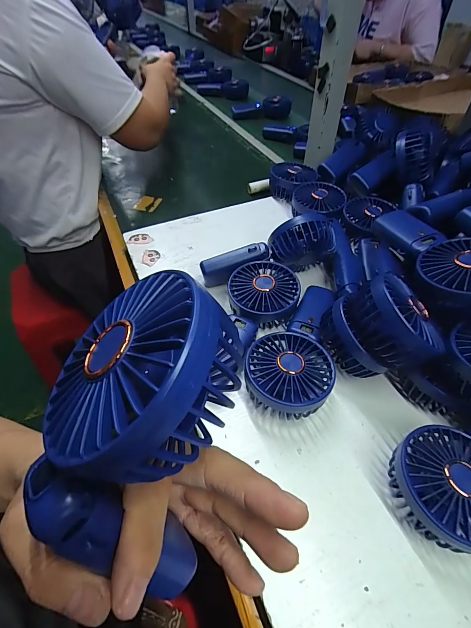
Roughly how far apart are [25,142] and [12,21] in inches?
6.28

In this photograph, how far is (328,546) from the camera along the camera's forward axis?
0.249 meters

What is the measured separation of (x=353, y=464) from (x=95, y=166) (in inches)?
26.54

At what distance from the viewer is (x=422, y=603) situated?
0.228 metres

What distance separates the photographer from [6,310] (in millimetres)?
1878

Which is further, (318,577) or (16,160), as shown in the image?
(16,160)

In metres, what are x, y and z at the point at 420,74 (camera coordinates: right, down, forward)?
(0.697, -0.900, 1.191)

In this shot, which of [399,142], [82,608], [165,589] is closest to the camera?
[82,608]

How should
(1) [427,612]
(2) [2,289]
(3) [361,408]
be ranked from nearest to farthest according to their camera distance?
(1) [427,612] < (3) [361,408] < (2) [2,289]

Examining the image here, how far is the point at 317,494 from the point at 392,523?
0.063 m

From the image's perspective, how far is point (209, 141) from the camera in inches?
33.28

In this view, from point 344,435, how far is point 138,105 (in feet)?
2.147

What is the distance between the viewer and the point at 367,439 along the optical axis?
0.999ft

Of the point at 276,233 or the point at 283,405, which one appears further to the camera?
the point at 276,233

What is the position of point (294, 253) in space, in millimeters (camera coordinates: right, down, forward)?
(76, -78, 407)

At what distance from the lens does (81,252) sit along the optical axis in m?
0.710

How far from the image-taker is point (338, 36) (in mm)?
475

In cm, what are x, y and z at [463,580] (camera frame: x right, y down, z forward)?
(17.0, 19.9, 23.7)

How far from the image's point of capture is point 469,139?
0.507 meters

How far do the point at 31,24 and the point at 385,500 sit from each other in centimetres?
73.8

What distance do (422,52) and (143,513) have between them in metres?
2.053

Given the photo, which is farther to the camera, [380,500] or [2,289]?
[2,289]

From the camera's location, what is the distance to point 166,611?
421 mm
